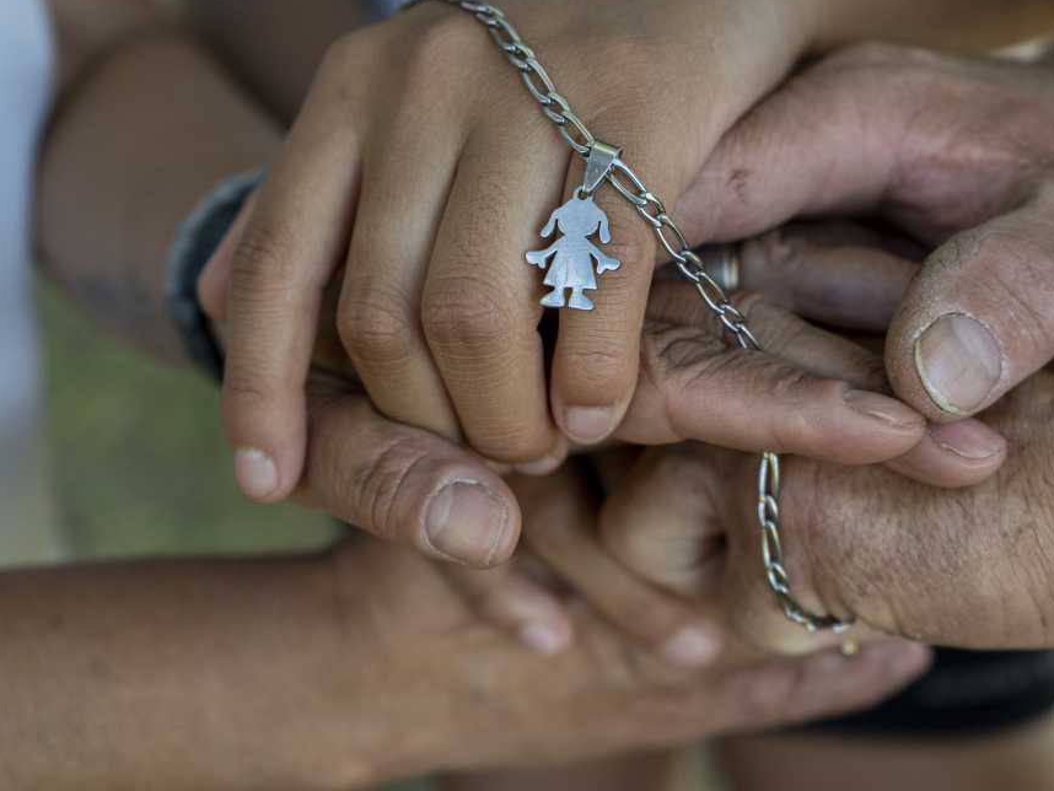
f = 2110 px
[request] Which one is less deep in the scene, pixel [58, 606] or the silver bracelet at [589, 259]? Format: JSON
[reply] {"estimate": "silver bracelet at [589, 259]"}
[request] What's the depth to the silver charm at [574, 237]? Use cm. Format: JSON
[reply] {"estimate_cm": 38.7}
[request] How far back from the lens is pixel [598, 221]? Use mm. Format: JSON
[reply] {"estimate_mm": 388}
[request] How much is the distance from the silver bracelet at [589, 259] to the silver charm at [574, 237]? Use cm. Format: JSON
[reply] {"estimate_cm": 0.5}
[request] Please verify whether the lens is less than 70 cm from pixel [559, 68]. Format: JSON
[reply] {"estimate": true}
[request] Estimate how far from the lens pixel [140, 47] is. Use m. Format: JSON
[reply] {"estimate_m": 0.573}
